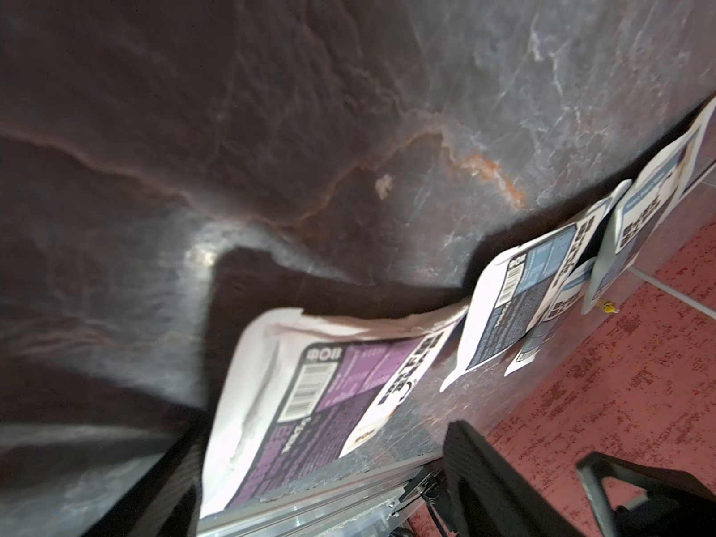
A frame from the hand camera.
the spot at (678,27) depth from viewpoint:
13 centimeters
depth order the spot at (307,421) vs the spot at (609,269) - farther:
the spot at (609,269)
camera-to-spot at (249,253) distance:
7 centimeters
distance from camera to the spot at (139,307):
6 centimeters
